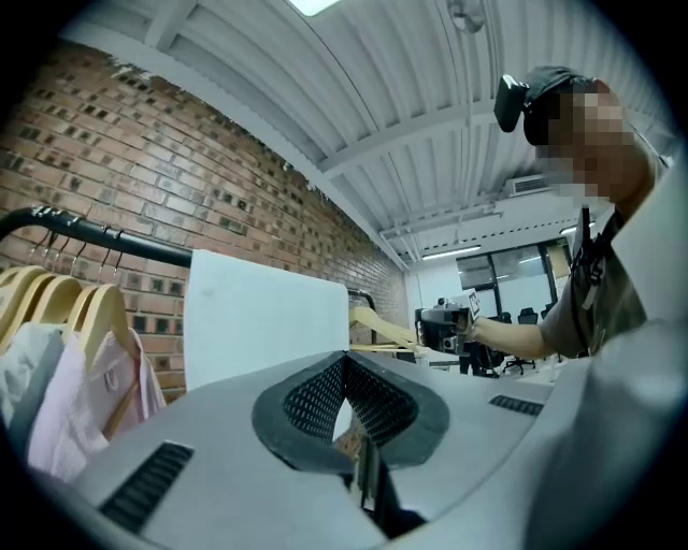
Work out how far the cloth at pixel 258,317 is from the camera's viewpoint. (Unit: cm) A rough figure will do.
It's roughly 24 cm from the lens.
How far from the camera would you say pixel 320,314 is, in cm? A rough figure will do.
Its depth is about 38 cm.
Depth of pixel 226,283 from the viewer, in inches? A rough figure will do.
That's 8 in.
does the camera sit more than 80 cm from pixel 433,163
yes
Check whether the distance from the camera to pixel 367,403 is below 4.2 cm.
no
